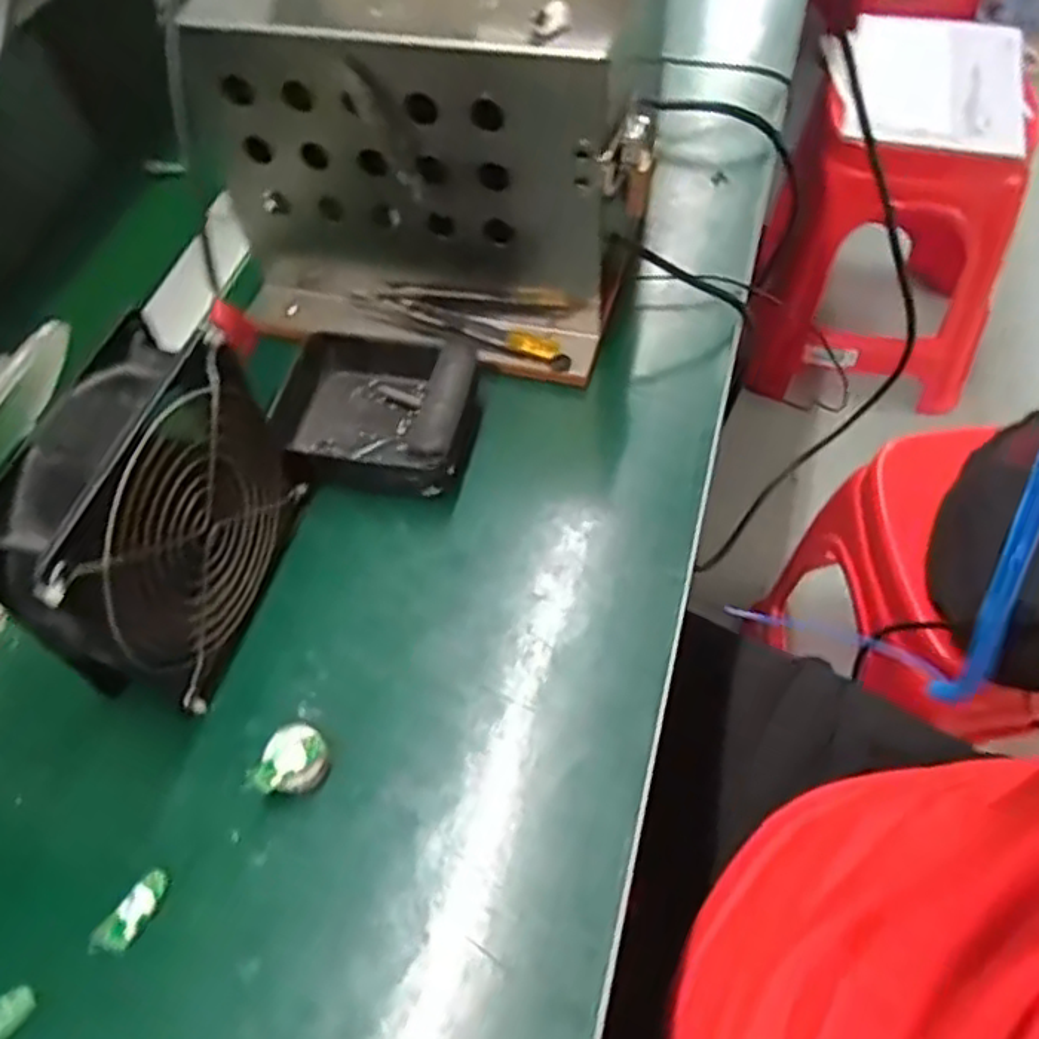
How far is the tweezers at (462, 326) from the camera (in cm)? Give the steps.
Edge pixels: (377, 298), (570, 360)
Physical span across the view: about 11.1 cm
Span in pixels = sqrt((570 - 377)^2 + (360 - 298)^2) = 203 px
Focal length: about 850 px
Distance = focal length * physical span / span in pixels = 850 * 11.1 / 203 = 46.5 cm
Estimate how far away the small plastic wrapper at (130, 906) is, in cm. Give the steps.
Edge pixels: (164, 870), (92, 951)
Physical span across the view: about 4.0 cm
Span in pixels = sqrt((164 - 92)^2 + (951 - 870)^2) = 108 px
Distance = focal length * physical span / span in pixels = 850 * 4.0 / 108 = 31.5 cm
